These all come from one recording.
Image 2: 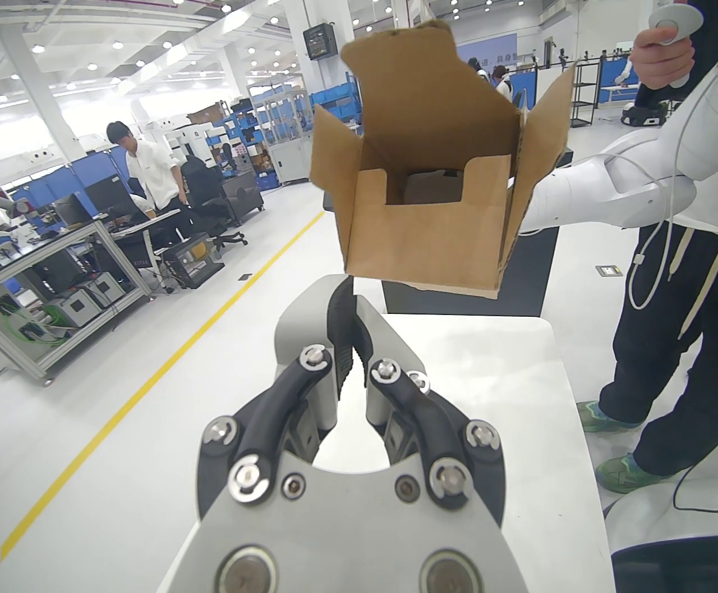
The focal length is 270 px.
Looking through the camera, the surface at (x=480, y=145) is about 0.13 metres away.
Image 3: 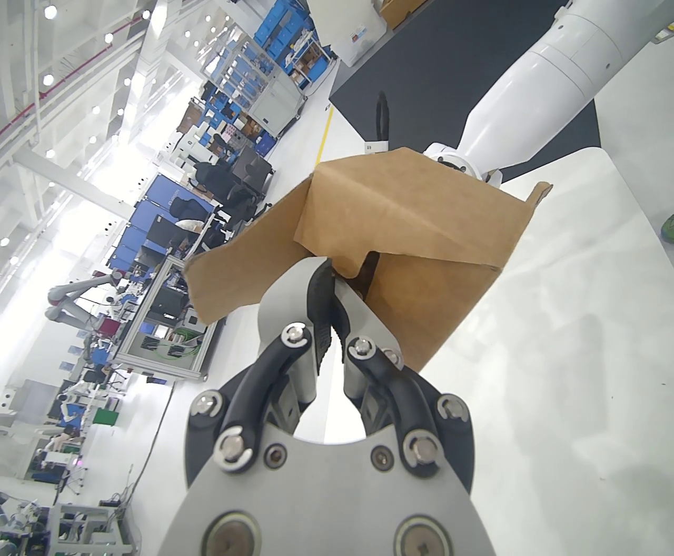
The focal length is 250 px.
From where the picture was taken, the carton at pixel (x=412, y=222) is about 0.10 metres away.
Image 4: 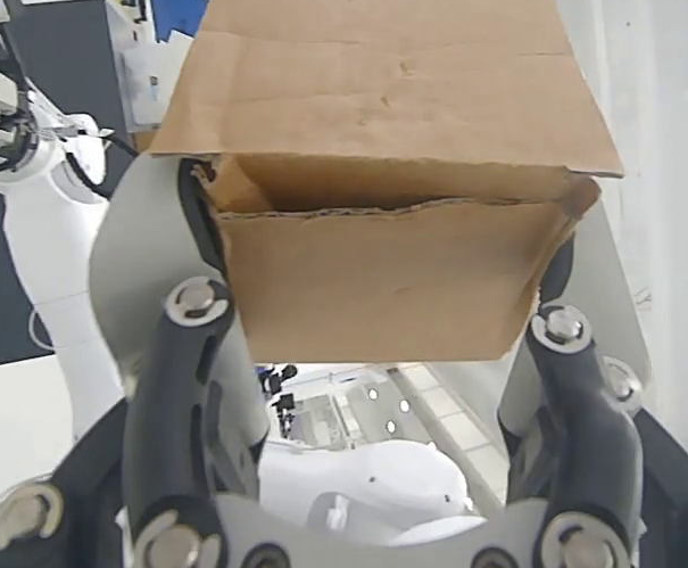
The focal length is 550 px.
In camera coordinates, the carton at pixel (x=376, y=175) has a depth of 0.10 metres.
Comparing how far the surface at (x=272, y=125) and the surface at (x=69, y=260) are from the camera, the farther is the surface at (x=69, y=260).
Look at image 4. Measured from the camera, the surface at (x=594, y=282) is 0.10 metres away.
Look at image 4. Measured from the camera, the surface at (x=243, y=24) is 0.11 metres away.
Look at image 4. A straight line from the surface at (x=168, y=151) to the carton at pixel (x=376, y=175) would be 0.04 metres long.
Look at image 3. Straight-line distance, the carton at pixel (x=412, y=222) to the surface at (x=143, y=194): 7.15 metres.
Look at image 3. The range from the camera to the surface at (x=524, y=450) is 0.31 metres.
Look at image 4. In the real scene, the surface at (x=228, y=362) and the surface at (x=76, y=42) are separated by 1.24 metres, point to point.
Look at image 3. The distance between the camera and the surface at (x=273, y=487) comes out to 0.05 metres.
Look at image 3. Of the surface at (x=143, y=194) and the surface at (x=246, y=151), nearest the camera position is the surface at (x=246, y=151).
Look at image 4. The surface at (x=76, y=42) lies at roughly 1.09 metres from the camera.
